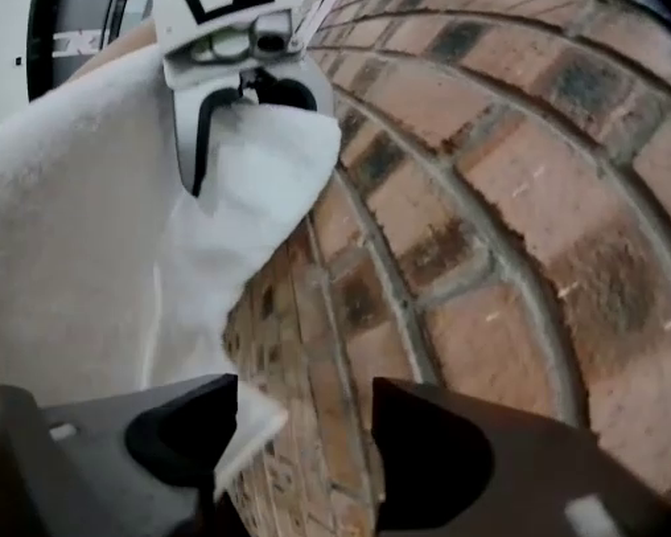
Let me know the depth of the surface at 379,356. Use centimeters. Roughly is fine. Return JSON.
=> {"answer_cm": 12}
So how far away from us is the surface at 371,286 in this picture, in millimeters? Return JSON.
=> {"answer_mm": 134}
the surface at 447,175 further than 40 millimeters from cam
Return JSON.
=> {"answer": true}
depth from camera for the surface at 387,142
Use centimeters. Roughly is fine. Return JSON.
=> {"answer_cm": 14}
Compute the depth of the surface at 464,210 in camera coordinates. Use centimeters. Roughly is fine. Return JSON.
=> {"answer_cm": 9}
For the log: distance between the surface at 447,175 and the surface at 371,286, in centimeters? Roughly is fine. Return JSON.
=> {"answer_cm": 8}
